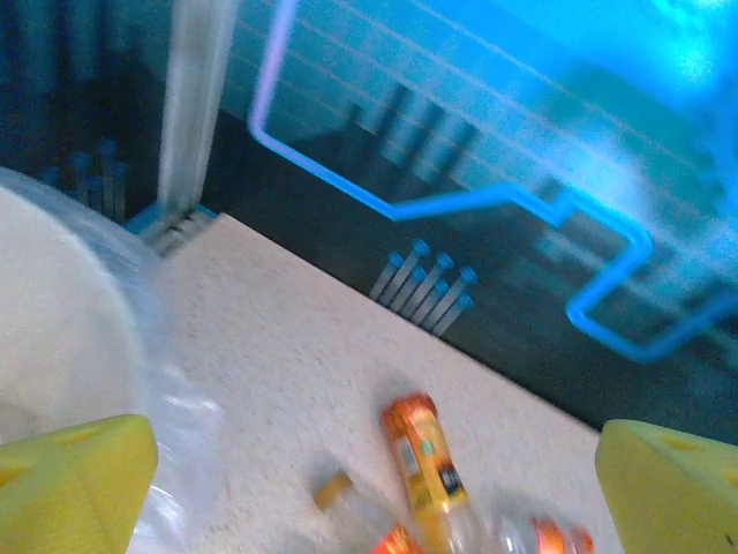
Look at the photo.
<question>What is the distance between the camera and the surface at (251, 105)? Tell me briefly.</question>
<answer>Maybe 55.4 cm.</answer>
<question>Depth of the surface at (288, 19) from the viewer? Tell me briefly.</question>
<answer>Roughly 47.9 cm from the viewpoint.</answer>
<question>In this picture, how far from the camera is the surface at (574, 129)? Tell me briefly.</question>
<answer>About 45.3 cm.</answer>
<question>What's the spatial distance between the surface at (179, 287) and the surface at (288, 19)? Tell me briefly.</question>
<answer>33.6 cm or so.</answer>
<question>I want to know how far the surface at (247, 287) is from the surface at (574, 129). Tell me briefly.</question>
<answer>Approximately 43.0 cm.</answer>
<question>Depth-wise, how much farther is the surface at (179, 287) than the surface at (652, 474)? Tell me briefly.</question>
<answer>Around 48.0 cm deeper.</answer>
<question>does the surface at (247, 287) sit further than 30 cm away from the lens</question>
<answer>Yes</answer>
